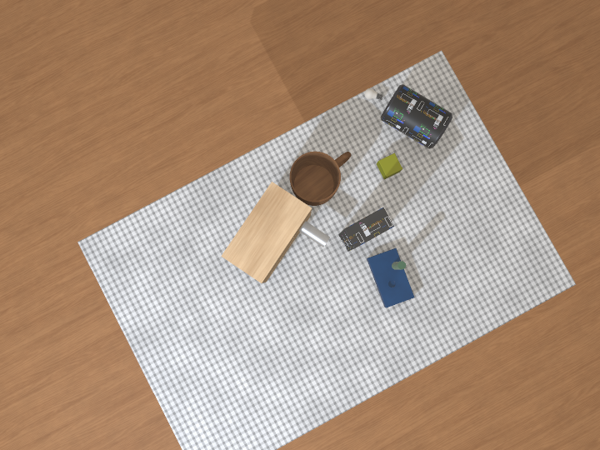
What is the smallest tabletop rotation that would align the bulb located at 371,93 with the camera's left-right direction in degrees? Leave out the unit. 16
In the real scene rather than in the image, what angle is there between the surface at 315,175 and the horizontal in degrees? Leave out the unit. 0
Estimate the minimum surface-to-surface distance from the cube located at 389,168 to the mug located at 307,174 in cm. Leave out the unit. 5.3
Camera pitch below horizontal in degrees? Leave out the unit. 85
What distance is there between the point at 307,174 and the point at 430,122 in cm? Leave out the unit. 23.8
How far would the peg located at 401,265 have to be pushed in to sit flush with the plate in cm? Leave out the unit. 6.4
